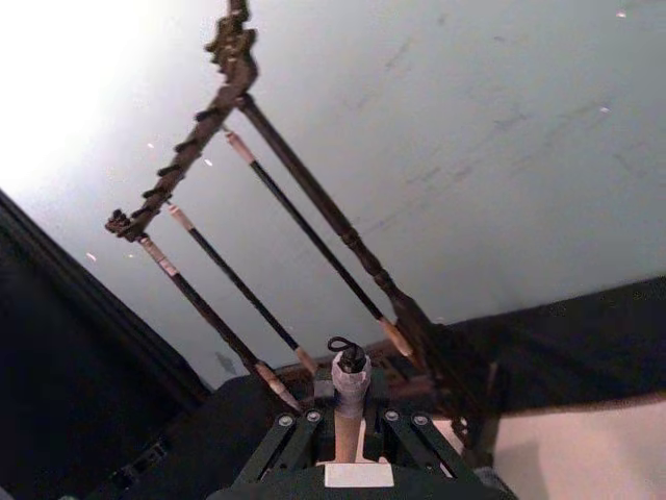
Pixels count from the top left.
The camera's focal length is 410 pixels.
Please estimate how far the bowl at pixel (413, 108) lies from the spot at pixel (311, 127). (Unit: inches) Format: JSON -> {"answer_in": null}
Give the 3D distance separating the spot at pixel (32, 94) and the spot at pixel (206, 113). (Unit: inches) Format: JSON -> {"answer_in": 24.6}
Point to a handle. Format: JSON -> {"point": [348, 413]}
